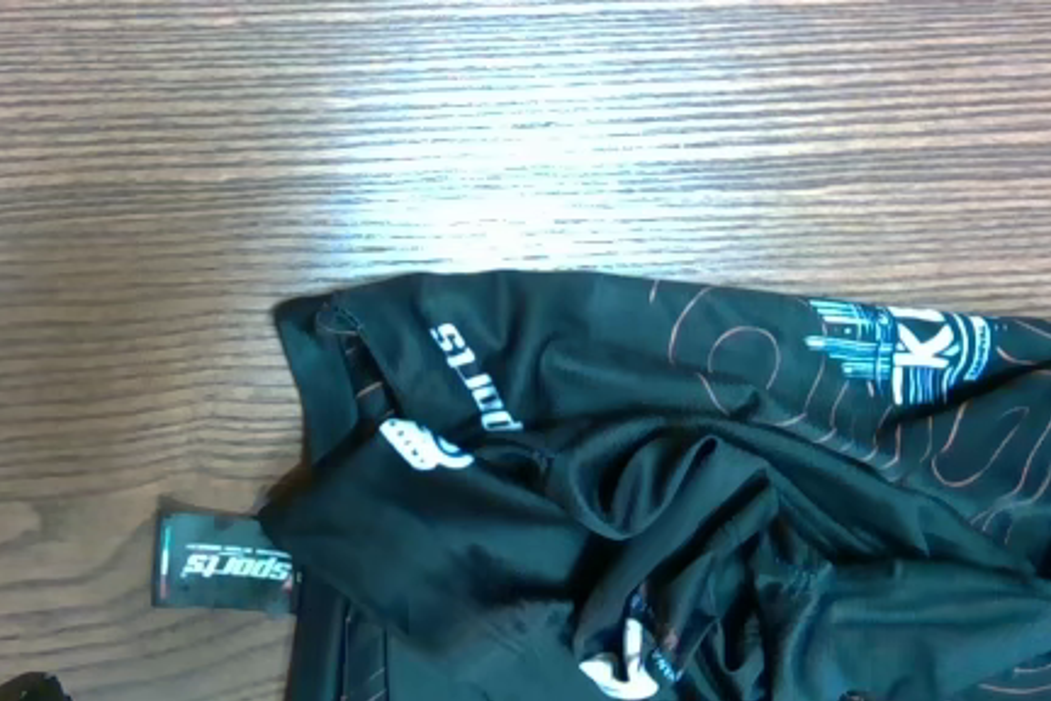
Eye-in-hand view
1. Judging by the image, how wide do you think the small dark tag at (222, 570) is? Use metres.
0.029 metres
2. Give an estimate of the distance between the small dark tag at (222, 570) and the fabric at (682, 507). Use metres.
0.145 metres
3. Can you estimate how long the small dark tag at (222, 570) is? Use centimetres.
4.1 centimetres
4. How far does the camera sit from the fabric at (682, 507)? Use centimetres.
24.9 centimetres
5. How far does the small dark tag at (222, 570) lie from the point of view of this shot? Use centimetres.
24.5 centimetres
